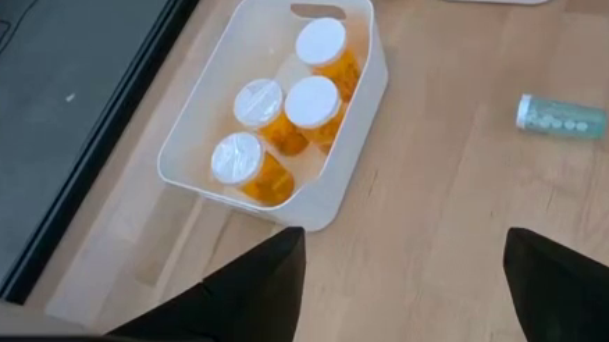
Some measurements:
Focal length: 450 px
### From the viewpoint of someone standing in front of the camera but facing away from the lens, on which side, right or left, does the teal bottle at (x=549, y=117) sit relative to the yellow bottle at (x=324, y=53)?
right

### If the yellow bottle at (x=324, y=53) and the teal bottle at (x=549, y=117) were swept rightward together in the camera's view, which of the yellow bottle at (x=324, y=53) or the teal bottle at (x=549, y=117) would be at the back, liable to be bumped from behind?
the yellow bottle

